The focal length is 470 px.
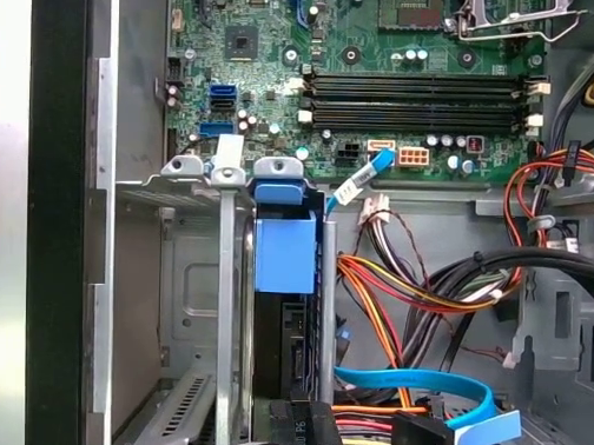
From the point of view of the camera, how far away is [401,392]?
0.25 meters

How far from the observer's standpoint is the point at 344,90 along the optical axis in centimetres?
30.5

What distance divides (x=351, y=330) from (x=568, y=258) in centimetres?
13.7

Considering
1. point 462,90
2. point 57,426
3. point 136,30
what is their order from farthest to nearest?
1. point 462,90
2. point 136,30
3. point 57,426

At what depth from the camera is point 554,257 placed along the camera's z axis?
244 millimetres

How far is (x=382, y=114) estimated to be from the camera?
30.6 centimetres

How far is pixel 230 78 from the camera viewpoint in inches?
12.15

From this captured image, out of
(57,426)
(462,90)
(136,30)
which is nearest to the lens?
(57,426)

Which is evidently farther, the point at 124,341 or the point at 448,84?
the point at 448,84

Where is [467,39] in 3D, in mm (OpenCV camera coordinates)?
(109, -118, 310)

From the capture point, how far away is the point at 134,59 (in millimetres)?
249

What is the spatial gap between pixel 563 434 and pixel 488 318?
0.08 m

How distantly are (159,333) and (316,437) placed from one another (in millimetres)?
216

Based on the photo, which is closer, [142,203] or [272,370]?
[272,370]

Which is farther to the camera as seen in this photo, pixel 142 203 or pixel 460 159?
pixel 460 159

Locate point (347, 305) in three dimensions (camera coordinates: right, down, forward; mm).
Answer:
(34, 57, 319)

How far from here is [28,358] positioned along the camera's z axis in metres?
0.15

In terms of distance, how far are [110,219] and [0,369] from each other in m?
0.24

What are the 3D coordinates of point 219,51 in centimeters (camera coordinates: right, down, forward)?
(-5.1, -11.3, 30.9)

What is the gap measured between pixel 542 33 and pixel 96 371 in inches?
12.34

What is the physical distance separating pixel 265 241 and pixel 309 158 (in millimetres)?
152

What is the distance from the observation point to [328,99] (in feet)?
1.00

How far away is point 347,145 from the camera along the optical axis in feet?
1.00
